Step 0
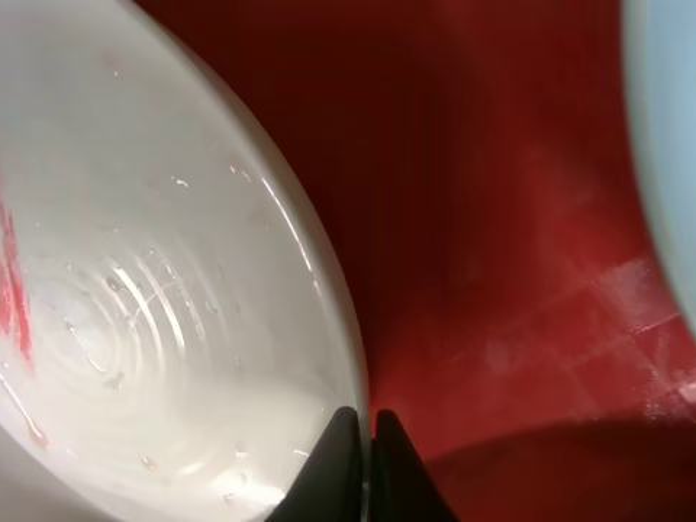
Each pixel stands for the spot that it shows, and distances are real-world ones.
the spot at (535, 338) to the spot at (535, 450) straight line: 26 mm
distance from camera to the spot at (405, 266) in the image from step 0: 91 mm
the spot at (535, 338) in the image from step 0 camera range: 86 mm
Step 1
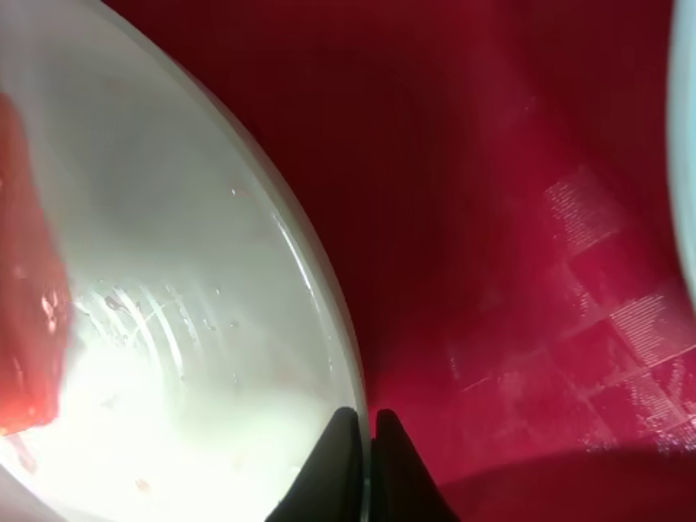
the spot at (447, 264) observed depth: 91 mm
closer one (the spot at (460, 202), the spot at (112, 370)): the spot at (460, 202)
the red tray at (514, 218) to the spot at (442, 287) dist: 19 mm
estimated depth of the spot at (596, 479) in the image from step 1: 95 mm
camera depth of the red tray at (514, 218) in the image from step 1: 84 mm
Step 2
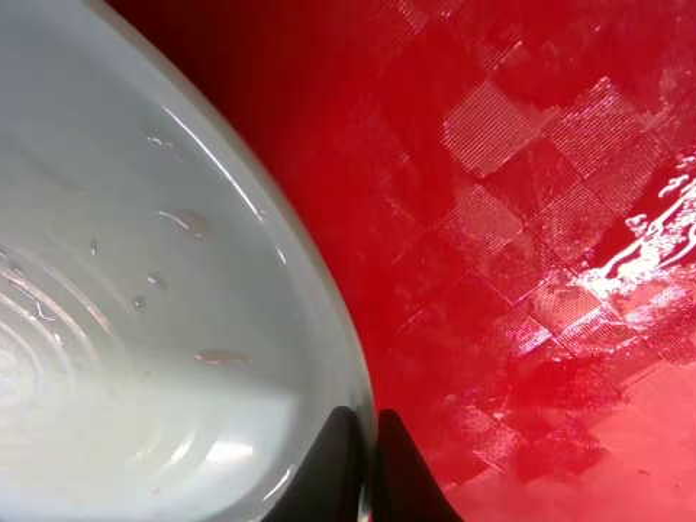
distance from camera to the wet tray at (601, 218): 85 mm
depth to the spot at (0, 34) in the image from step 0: 99 mm
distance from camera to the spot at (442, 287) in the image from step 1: 93 mm
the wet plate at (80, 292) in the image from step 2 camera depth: 102 mm
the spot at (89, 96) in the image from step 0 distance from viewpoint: 97 mm
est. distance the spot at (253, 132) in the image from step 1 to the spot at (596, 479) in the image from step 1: 100 mm
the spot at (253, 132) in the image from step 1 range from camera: 96 mm
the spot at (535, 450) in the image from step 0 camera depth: 95 mm
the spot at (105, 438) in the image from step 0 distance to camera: 140 mm
